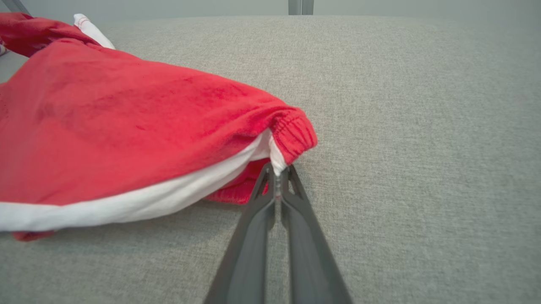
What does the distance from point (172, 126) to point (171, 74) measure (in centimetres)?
3.4

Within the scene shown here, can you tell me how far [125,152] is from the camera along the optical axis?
11.8 cm

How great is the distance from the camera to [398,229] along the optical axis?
116mm

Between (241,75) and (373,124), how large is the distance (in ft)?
0.427

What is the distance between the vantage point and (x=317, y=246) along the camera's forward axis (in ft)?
0.202

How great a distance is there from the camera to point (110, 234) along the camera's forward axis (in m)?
0.126

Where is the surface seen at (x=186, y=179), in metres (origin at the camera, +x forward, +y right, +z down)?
(0.097, -0.039, 0.013)

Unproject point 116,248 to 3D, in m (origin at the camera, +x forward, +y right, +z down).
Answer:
(0.122, -0.092, 0.058)

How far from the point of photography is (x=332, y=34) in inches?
10.22

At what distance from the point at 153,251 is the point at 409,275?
13.9 cm

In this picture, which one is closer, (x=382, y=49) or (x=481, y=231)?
(x=481, y=231)

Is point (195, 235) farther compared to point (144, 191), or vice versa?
point (195, 235)

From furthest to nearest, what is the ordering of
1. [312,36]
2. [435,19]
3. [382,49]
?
[435,19] → [312,36] → [382,49]

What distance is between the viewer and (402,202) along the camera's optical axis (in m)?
0.123

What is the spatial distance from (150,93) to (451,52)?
11.71 inches

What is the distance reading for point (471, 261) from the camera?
0.105m

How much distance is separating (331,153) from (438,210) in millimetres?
69

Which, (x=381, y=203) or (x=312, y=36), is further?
(x=312, y=36)

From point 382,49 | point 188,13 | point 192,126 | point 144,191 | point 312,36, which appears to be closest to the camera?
point 144,191

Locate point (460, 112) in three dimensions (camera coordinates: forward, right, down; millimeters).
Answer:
(163, 152, -31)

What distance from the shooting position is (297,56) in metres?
0.223

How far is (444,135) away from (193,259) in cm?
18.7

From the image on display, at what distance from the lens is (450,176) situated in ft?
0.431
